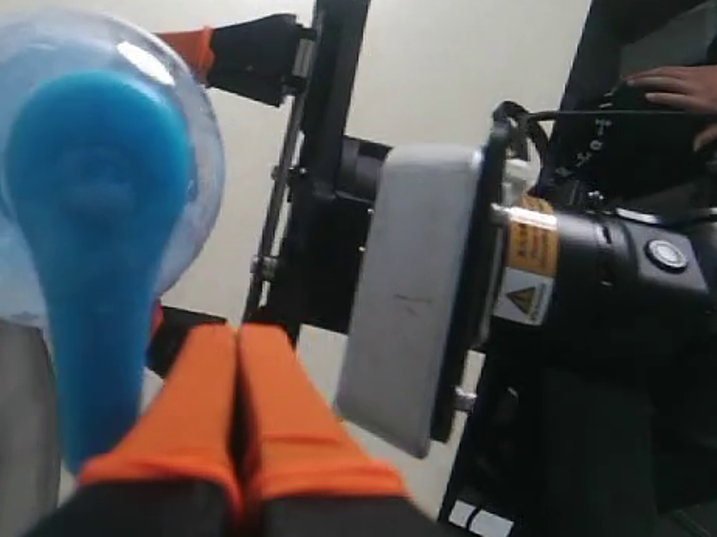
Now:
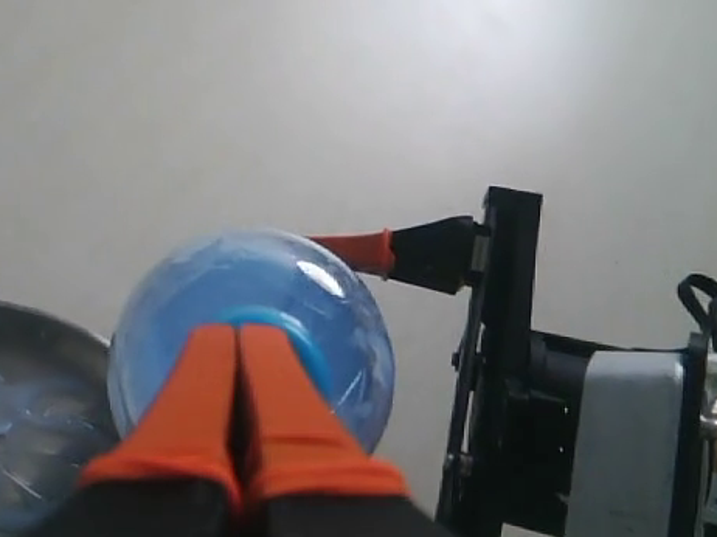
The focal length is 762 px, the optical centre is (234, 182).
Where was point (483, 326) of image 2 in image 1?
[301, 135]
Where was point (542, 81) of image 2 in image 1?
out of view
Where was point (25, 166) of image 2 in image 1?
out of view
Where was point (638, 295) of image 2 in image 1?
[448, 120]
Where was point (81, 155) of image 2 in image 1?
out of view
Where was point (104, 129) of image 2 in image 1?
out of view
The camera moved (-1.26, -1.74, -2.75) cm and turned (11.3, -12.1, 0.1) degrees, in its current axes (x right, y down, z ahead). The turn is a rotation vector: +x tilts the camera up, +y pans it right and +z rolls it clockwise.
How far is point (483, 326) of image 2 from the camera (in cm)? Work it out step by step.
Same point in image 1: (301, 135)
Lens distortion: small
With the camera's turn undone = (301, 135) rotated by (-11.3, 12.1, -0.1) degrees = (471, 288)
Disparity in y = 288 - 326 = -38 px
Pixels from centre = 288 - 182 = 106 px
Depth = (focal length · move down - pixels from centre · move ahead) / disparity = (762 · (-1.74) - 106 · (-2.75)) / (-38) = (-1325.88 - (-291.5)) / (-38) = -1034.38 / (-38) = 27.2 cm
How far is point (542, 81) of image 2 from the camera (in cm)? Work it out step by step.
Same point in image 1: out of view, so can't triangulate
Depth ≈ 57.9 cm
